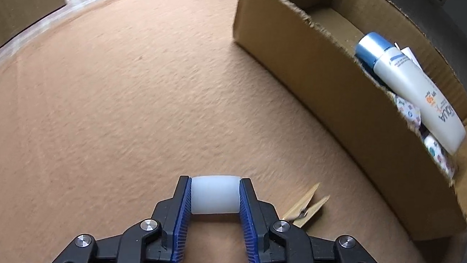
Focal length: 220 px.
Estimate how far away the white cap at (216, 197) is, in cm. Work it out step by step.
True span ≈ 2.1 cm
Endpoints: (216, 175), (216, 214)
Span in the image = 214 − 175 = 39 px
Depth = focal length × true span / span in the image = 220 × 2.1 / 39 = 11.8 cm
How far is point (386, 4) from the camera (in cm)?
16.4
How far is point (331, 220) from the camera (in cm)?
11.7
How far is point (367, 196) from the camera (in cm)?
12.4
